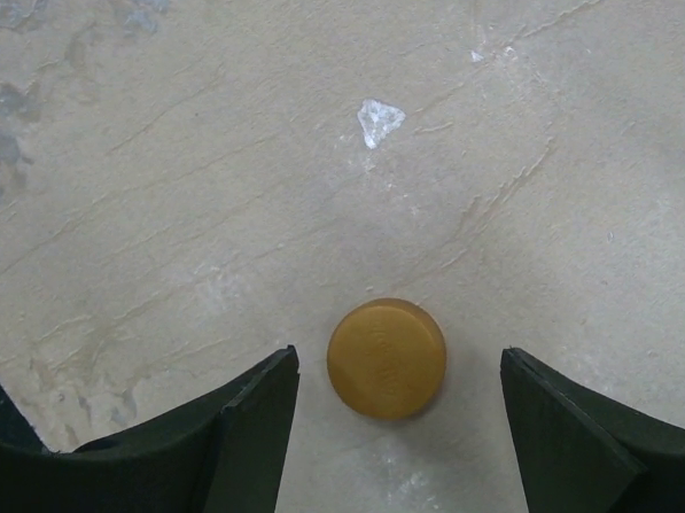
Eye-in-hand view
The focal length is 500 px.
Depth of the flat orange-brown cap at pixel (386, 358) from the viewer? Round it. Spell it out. Sixteen centimetres
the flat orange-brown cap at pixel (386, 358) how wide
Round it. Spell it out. Four centimetres
